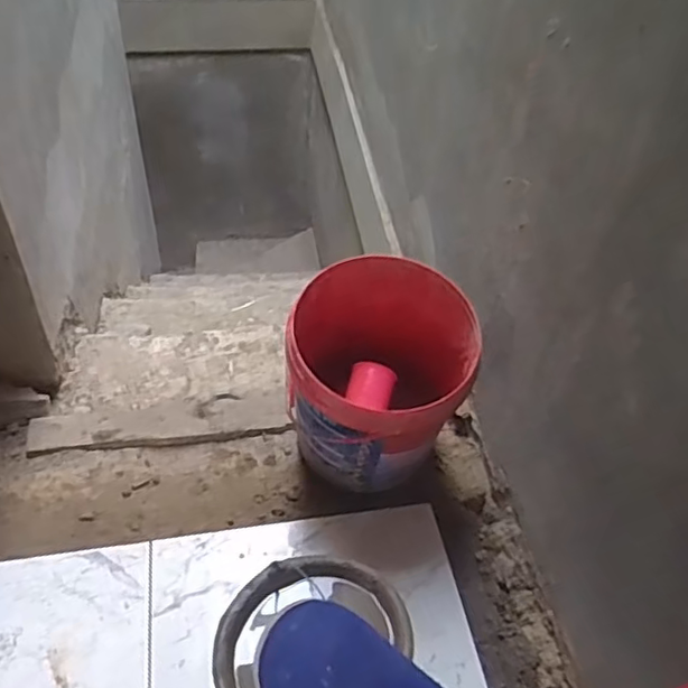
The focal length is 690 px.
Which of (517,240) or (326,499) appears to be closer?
(517,240)

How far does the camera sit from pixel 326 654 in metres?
0.580

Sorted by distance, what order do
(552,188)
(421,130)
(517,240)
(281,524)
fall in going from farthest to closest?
(421,130)
(281,524)
(517,240)
(552,188)

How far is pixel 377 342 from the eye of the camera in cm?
127.7

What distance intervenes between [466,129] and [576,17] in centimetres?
44.0

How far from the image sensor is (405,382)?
1.275 meters

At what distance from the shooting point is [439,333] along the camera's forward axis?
3.913 feet

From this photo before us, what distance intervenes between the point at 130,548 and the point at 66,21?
3.941 ft

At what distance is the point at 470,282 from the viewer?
4.202ft

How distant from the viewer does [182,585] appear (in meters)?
1.128

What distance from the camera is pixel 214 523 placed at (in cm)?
125.8

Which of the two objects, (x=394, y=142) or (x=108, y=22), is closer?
(x=394, y=142)

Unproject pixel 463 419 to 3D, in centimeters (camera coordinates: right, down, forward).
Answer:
(24.2, 15.3, 138.8)

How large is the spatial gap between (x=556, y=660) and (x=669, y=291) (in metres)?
0.641

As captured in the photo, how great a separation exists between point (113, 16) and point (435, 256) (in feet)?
4.635

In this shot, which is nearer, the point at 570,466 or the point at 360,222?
the point at 570,466

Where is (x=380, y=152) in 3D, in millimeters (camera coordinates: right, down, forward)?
(106, -556, 1994)

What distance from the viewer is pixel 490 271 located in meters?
1.192

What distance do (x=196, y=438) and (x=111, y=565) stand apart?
0.309 metres

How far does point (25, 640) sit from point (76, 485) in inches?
12.02

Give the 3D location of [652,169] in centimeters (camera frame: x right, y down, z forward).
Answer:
(31.6, -17.8, 70.0)

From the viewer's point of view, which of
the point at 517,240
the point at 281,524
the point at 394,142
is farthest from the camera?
the point at 394,142

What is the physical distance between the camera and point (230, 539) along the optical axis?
47.15 inches
